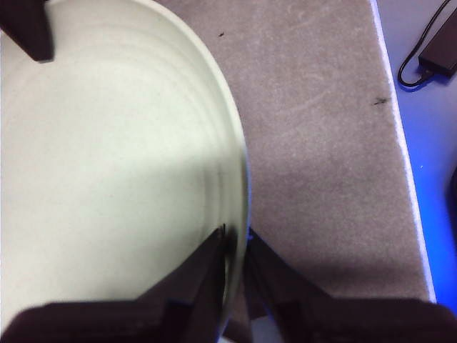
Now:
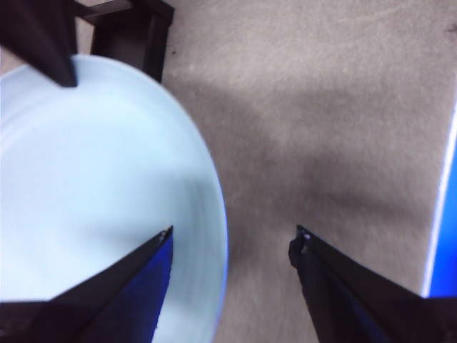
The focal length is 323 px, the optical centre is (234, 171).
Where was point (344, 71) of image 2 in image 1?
[294, 155]
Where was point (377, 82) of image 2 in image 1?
[326, 160]
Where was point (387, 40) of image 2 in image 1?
[323, 122]
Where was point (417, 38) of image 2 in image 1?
[349, 115]
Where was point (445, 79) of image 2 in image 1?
[386, 145]
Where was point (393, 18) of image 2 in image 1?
[323, 103]
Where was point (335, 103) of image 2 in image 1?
[294, 186]
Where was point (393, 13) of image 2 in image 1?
[321, 99]
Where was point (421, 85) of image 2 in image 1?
[367, 154]
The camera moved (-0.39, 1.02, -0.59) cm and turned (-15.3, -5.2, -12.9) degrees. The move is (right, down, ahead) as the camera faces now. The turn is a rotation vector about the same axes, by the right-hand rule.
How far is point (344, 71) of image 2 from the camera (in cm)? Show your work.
Same point in image 1: (294, 155)
Lens distortion: small
With the camera's turn undone = (294, 155) rotated by (15.3, 5.2, 12.9) degrees = (341, 83)
Parallax in y = 83 - 71 = 12 px
Pixels from centre = 83 - 171 = -88 px
Depth = (focal length * move down - pixels from centre * move ahead) / parallax = (323 * 1.02 - (-88) * (-0.59)) / 12 = (329.46 - 51.92) / 12 = 277.54 / 12 = 23.1 cm
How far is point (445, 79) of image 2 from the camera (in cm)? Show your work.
Same point in image 1: (386, 145)
Lens distortion: small
With the camera's turn undone = (386, 145) rotated by (15.3, 5.2, 12.9) degrees = (444, 94)
Parallax in y = 94 - 79 = 15 px
Pixels from centre = 94 - 171 = -77 px
Depth = (focal length * move down - pixels from centre * move ahead) / parallax = (323 * 1.02 - (-77) * (-0.59)) / 15 = (329.46 - 45.43) / 15 = 284.03 / 15 = 18.9 cm
